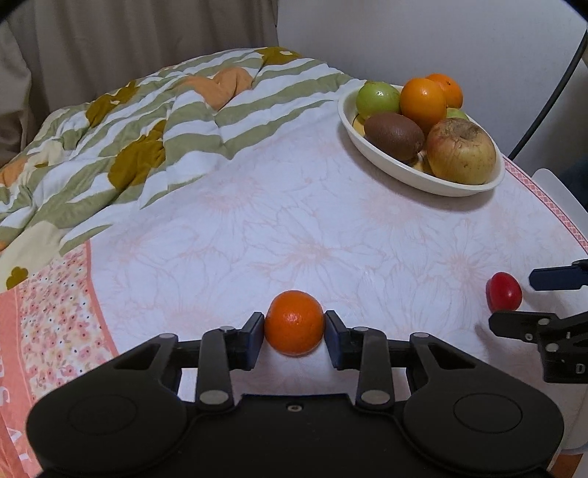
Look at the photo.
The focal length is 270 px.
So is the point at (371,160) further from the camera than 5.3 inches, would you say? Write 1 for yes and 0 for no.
1
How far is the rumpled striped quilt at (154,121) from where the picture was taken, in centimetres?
Approximately 59.4 centimetres.
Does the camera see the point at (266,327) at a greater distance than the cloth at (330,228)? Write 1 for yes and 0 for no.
0
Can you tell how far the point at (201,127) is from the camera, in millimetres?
Around 540 millimetres.
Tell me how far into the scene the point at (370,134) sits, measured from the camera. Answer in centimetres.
The depth is 24.0 centimetres.
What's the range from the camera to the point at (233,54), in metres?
0.865 metres from the camera.
